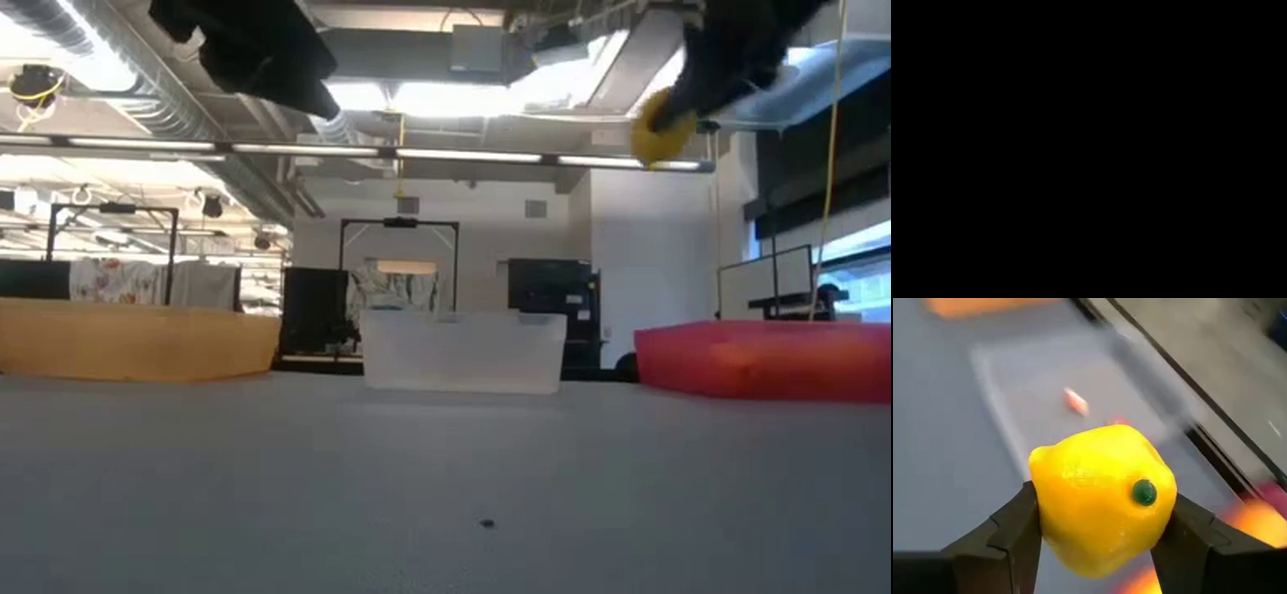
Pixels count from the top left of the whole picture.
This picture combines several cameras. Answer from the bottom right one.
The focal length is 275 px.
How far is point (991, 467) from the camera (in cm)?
33.7
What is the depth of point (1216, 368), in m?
1.904
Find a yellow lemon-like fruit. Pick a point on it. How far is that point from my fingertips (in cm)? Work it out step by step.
Where the fingertips would meet: at (1089, 497), depth ≈ 10.9 cm
Yellow lemon-like fruit: at (1101, 497), depth ≈ 8.0 cm
Forward = object depth − fingertip depth = 8.0 − 10.9 = -2.9 cm
Right of the fingertips ≈ 0.1 cm
Down from the fingertips ≈ -0.5 cm
Straight-line distance = √(forward² + right² + down²) = √((-2.9)² + 0.1² + (-0.5)²) = 2.9 cm
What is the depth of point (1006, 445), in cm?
35.6
